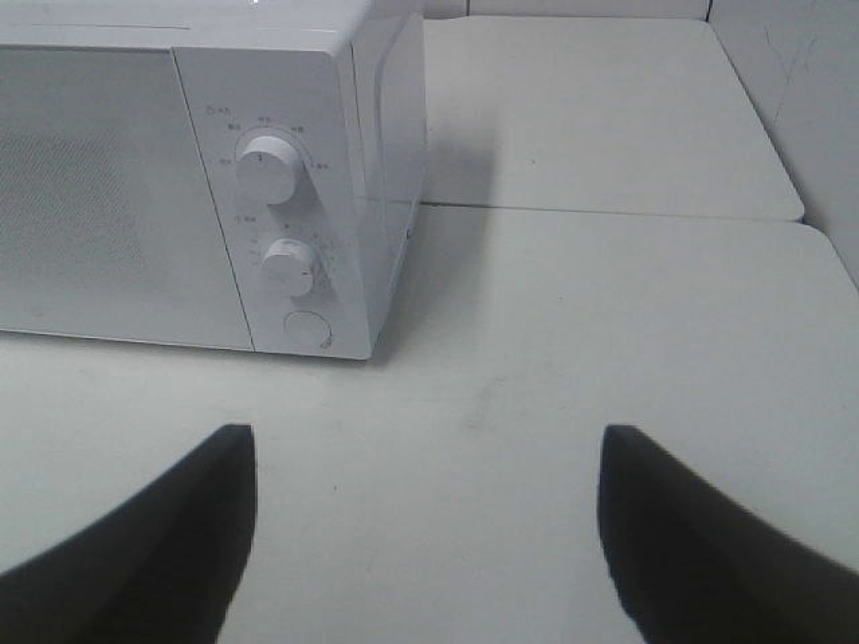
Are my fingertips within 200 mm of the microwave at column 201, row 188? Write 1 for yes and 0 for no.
0
